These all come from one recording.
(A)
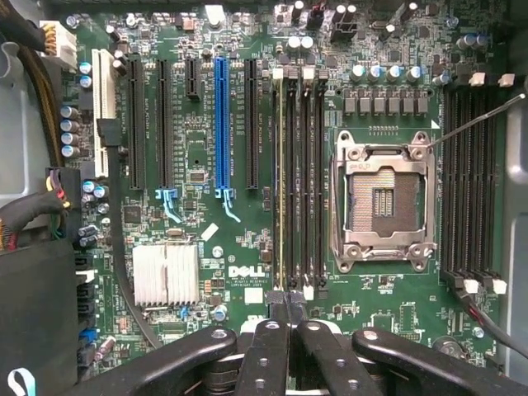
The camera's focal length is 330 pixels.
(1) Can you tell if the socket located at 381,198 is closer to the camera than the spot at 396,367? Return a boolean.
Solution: False
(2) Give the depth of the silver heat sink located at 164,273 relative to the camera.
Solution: 0.231 metres.
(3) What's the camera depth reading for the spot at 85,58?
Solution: 0.230 metres.
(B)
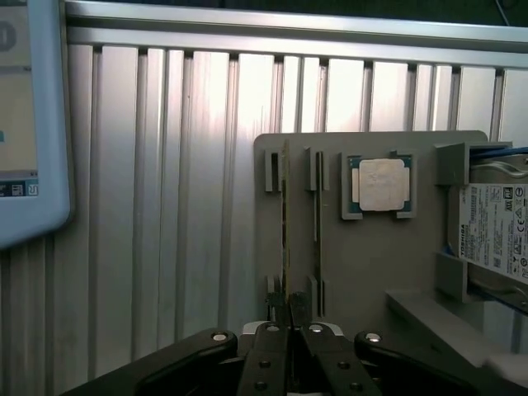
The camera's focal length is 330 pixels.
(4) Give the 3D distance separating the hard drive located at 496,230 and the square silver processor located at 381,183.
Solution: 0.087 metres.
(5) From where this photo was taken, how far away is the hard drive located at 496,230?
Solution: 0.223 metres.
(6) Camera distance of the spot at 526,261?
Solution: 0.199 metres.
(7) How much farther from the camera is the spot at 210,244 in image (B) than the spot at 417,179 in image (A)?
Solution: 0.058 metres.
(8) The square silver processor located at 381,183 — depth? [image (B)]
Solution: 0.271 metres.
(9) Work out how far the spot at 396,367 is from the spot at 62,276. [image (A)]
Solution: 0.195 metres.
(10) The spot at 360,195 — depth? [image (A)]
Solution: 0.235 metres.
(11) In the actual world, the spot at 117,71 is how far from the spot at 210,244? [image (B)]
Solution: 0.173 metres.
